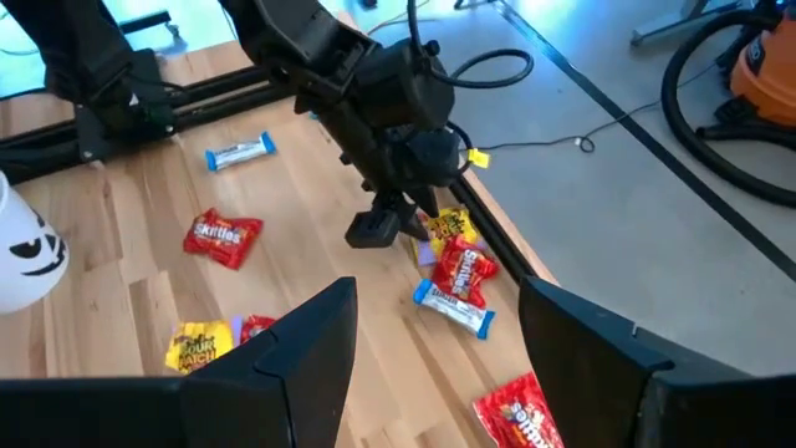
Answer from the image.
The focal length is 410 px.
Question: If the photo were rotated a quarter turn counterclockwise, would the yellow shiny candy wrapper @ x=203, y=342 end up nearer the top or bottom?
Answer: bottom

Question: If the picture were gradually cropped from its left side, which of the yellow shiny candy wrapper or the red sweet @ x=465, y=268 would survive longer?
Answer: the red sweet

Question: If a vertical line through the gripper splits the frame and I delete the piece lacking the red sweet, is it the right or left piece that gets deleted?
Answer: left

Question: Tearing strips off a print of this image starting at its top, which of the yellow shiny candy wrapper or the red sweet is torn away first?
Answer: the red sweet

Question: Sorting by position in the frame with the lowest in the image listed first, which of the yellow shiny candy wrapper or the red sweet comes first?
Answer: the yellow shiny candy wrapper

